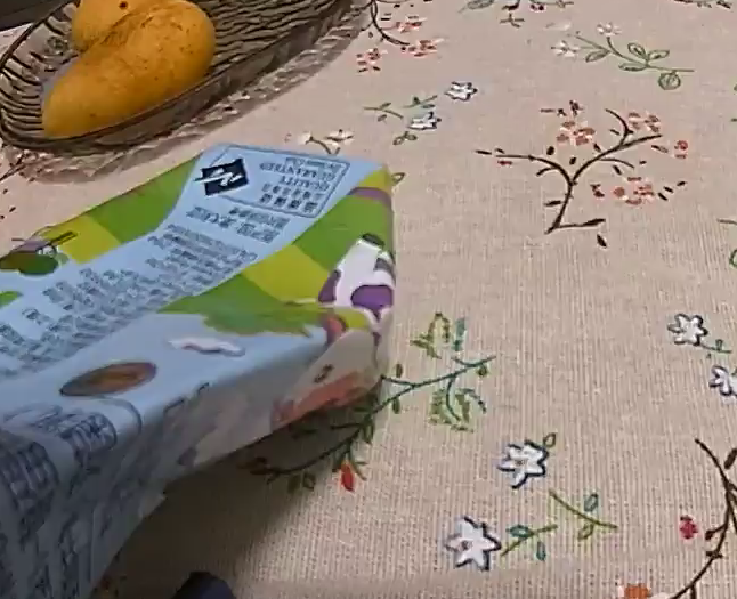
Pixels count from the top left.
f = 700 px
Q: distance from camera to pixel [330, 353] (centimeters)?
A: 9.8cm
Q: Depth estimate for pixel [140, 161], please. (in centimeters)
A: 20.6cm
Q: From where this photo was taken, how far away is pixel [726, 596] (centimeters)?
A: 9.5cm
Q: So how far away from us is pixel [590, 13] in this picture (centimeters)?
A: 22.2cm
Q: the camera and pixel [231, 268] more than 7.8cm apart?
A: Yep
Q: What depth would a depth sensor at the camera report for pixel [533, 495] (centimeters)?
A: 11.5cm
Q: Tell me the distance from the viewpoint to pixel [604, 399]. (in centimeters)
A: 12.4cm
